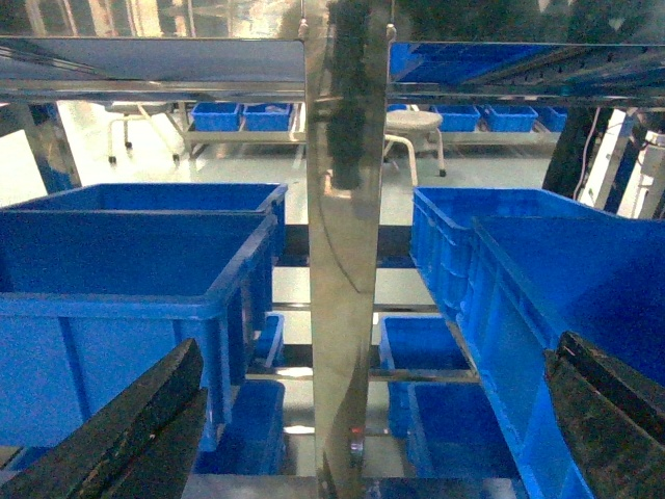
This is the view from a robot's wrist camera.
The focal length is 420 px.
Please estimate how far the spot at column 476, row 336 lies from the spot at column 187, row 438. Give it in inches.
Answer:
20.5
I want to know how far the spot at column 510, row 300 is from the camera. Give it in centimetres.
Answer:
44.1
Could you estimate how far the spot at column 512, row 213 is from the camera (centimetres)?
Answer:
103.5
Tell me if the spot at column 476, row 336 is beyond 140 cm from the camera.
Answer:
No
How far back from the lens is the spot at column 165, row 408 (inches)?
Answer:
3.3
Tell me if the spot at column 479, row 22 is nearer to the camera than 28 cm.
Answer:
Yes
